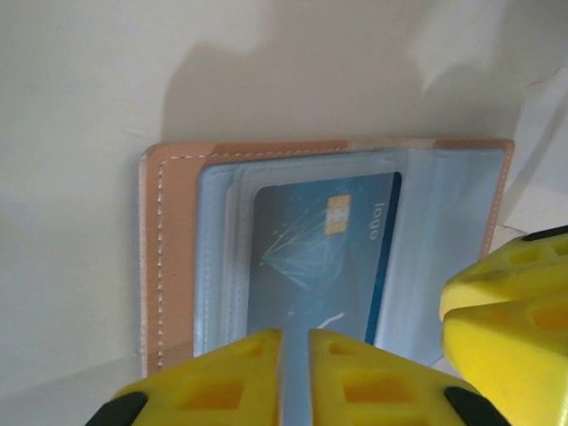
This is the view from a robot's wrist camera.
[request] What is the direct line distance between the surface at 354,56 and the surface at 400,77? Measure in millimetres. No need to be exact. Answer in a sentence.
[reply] They're about 22 millimeters apart.
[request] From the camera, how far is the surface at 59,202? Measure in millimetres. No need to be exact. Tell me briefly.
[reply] Roughly 77 millimeters from the viewpoint.
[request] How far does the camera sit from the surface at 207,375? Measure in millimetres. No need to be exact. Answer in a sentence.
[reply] The depth is 72 millimeters.
